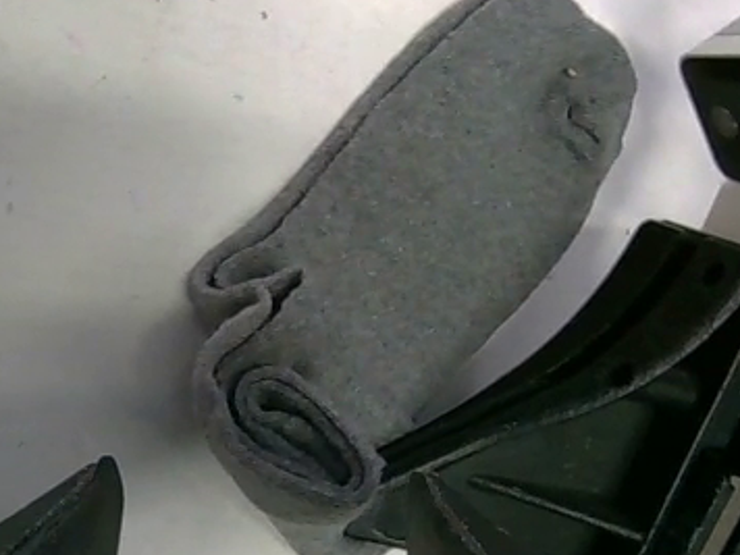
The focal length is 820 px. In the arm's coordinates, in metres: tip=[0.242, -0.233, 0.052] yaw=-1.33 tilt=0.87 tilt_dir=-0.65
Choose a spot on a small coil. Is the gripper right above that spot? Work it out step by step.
Small coil: pixel (285, 414)
Going straight down, the gripper lands at: (137, 416)
Error right in the picture ~ 0.033 m
Error up in the picture ~ -0.006 m
Picture right, in the arm's axes = (cos(yaw), sin(yaw)) = (cos(-1.33), sin(-1.33)) = (0.238, -0.971)
Picture up, in the arm's axes = (-sin(yaw), cos(yaw)) = (0.971, 0.238)
Move = error right * picture right + error up * picture up = 0.033 * (0.238, -0.971) + (-0.006) * (0.971, 0.238) = (0.002, -0.033) m
Goal = tip + move = (0.242, -0.233) + (0.002, -0.033) = (0.244, -0.266) m
Length of the move = sqrt(0.002**2 + (-0.033)**2) = 0.033 m
Lined up (within 0.02 m)? 0.033 >= 0.02, so no
